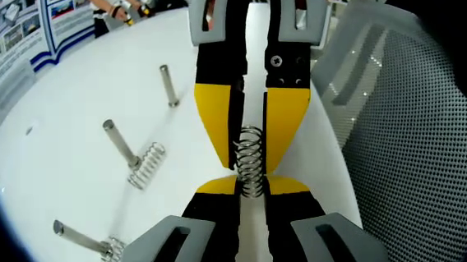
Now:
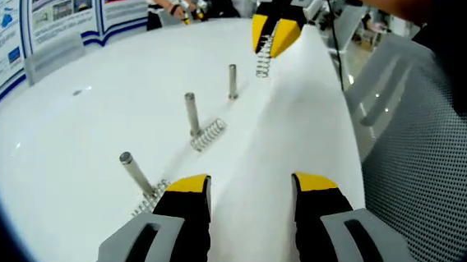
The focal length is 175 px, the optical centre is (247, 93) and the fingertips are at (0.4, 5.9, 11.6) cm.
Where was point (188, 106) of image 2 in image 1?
[111, 136]
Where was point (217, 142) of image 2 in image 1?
[159, 170]
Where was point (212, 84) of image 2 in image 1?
[151, 91]
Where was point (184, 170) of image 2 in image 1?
[132, 217]
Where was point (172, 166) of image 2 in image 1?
[116, 217]
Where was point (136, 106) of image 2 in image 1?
[77, 138]
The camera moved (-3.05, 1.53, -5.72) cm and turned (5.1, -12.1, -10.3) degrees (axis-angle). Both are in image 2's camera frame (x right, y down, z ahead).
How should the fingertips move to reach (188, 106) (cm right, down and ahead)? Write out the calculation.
Same point in image 1: (111, 136)
Lens distortion: too large to triangulate
Depth: about 18.9 cm
Right of the camera: about -6.7 cm
Down from the camera: about 1.4 cm
From the fingertips = (right, down, depth) - fingertips = (-6.7, 1.4, 18.9) - (0.4, 5.9, 11.6) = (-7.1, -4.5, 7.3) cm
Between the fingers? no
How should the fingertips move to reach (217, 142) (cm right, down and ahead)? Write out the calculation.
Same point in image 1: (159, 170)
Lens distortion: too large to triangulate
Depth: about 20.6 cm
Right of the camera: about -3.7 cm
Down from the camera: about 6.0 cm
From the fingertips = (right, down, depth) - fingertips = (-3.7, 6.0, 20.6) - (0.4, 5.9, 11.6) = (-4.1, 0.1, 9.0) cm
Between the fingers? no
